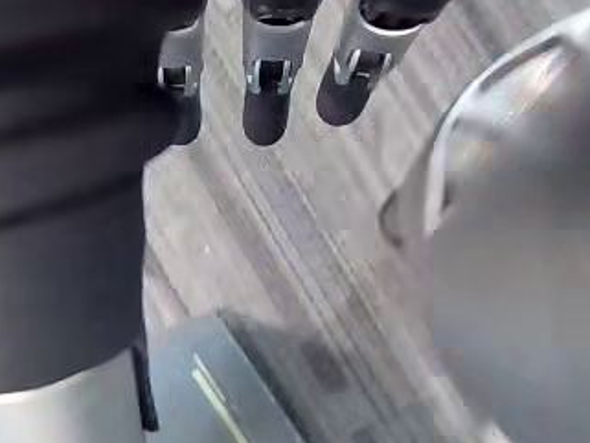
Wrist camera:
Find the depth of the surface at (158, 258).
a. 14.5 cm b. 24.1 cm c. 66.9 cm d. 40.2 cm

c

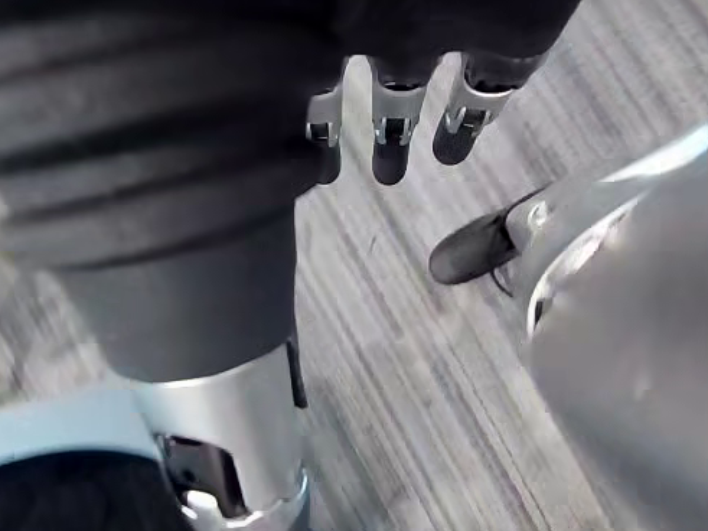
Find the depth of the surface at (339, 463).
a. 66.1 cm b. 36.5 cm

a

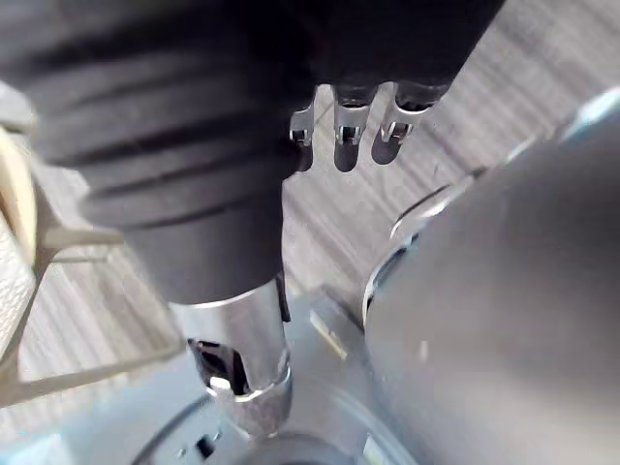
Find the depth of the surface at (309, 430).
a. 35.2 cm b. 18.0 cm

a

